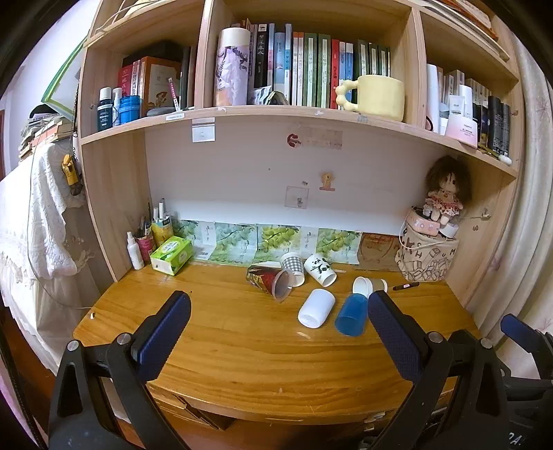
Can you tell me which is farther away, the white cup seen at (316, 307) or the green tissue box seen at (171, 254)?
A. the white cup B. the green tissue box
B. the green tissue box
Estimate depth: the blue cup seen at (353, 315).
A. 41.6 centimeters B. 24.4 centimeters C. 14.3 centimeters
A. 41.6 centimeters
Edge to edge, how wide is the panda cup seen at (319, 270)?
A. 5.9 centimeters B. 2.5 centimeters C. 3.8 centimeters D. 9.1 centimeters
A. 5.9 centimeters
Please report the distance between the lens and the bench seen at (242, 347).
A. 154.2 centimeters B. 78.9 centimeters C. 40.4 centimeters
C. 40.4 centimeters
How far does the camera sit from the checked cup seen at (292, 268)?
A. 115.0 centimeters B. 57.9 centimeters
B. 57.9 centimeters
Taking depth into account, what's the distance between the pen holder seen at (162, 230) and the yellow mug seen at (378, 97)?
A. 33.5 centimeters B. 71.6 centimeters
B. 71.6 centimeters
